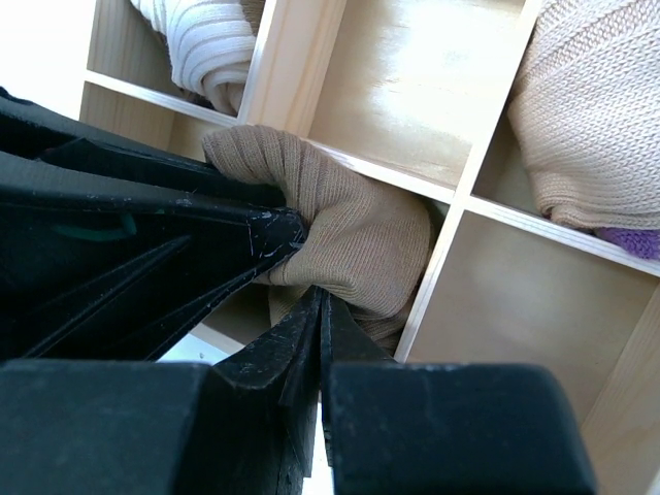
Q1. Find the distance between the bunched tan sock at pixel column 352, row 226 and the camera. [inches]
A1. 4.8 inches

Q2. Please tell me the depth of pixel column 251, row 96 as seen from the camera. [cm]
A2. 13.5 centimeters

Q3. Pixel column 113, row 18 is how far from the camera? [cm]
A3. 15.8 centimeters

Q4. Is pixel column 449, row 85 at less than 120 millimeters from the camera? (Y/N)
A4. N

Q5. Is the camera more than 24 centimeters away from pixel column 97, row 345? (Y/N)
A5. N

